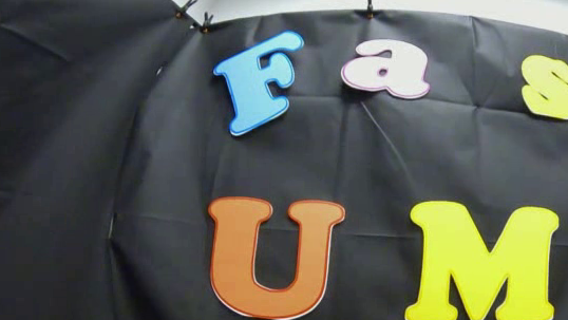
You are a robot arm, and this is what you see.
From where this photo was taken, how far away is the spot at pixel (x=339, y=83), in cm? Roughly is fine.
86 cm
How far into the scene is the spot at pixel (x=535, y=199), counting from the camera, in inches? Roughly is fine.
23 in
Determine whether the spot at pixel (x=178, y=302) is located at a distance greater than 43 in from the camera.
no
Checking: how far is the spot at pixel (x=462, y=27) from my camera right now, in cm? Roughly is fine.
86 cm
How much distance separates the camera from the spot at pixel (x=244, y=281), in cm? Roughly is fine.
68 cm
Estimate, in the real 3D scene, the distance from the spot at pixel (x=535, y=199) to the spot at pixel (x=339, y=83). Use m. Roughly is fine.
0.58 m
